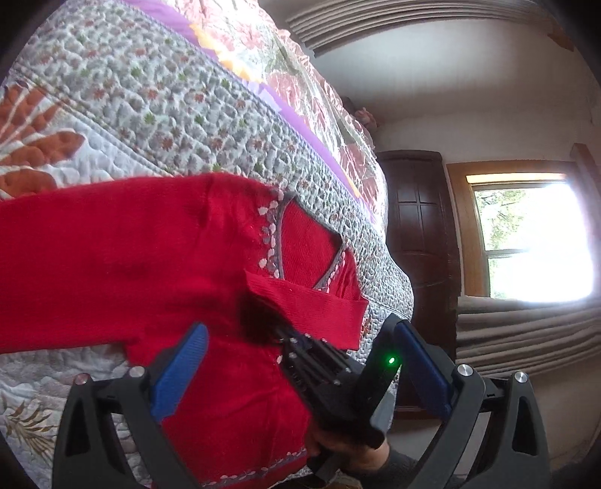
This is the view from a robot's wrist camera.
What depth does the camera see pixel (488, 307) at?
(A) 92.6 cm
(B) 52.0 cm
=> (A)
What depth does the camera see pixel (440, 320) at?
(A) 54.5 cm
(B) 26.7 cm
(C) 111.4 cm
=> (C)
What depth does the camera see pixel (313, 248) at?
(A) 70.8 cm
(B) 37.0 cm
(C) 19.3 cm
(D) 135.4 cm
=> (B)
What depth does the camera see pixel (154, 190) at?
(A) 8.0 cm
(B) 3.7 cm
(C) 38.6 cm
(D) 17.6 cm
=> (D)
